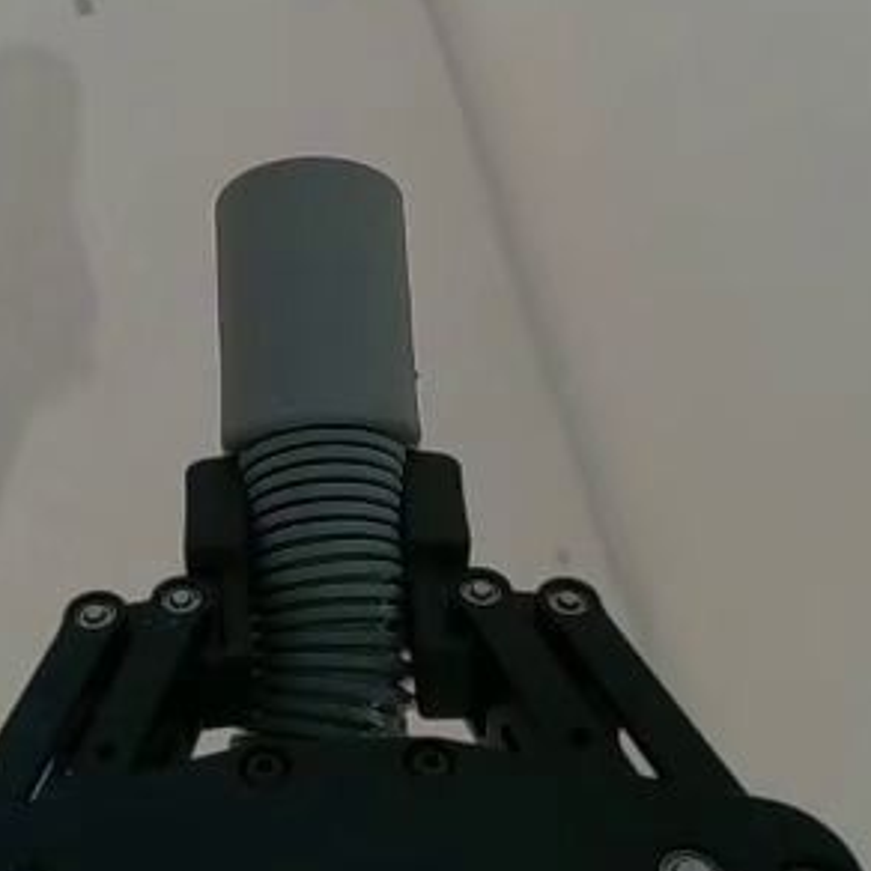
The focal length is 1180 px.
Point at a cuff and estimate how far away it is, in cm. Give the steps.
Pixel: (323, 302)
Edges: (311, 158), (320, 424)
Apparent span = sqrt((320 - 311)^2 + (424 - 158)^2) = 266 px
Physical span ≈ 3.9 cm
Depth = focal length * physical span / apparent span = 1180 * 3.9 / 266 = 17.3 cm
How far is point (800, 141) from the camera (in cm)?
37.7
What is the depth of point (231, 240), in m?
0.174
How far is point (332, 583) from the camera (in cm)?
15.8
